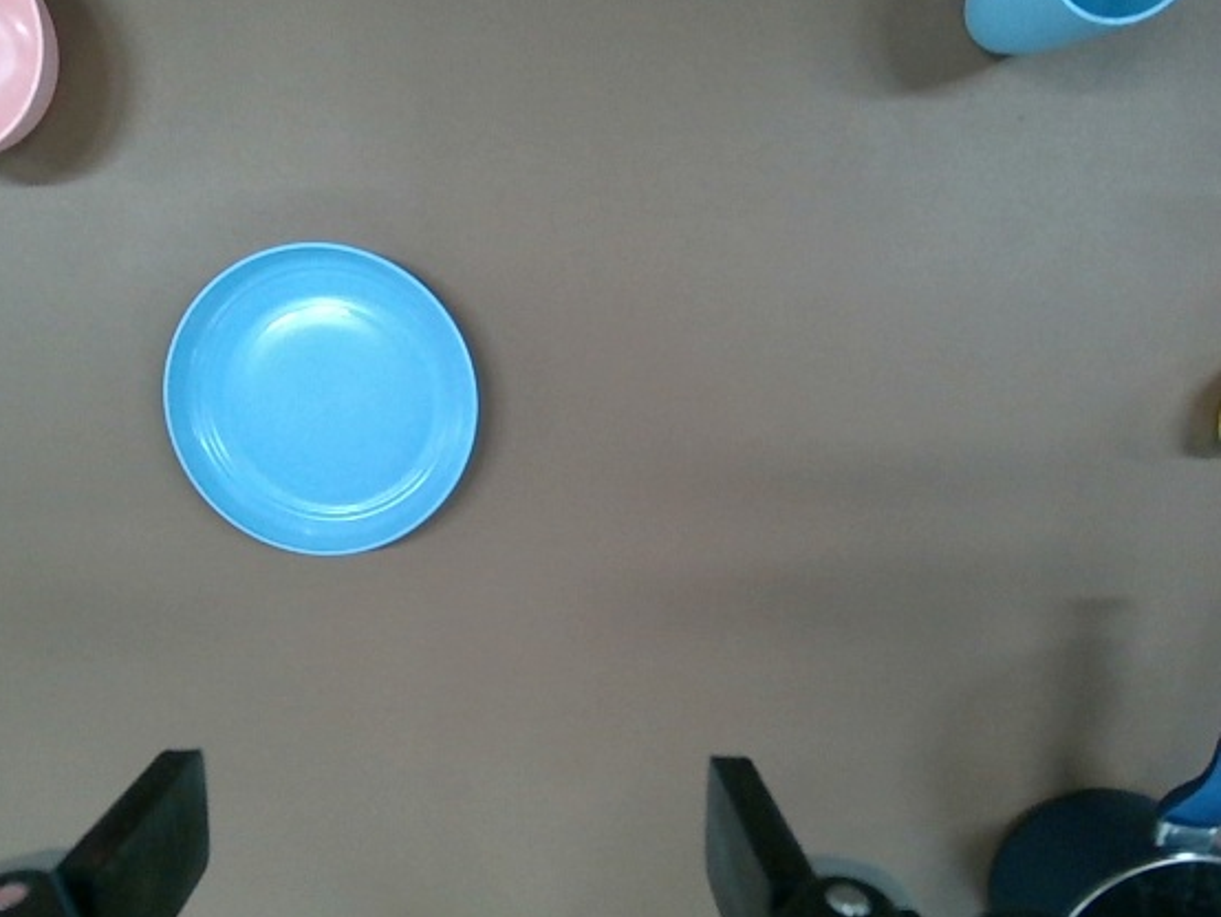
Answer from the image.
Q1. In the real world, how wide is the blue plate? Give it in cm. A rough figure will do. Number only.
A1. 20

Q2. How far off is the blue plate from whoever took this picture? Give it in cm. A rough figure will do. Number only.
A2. 55

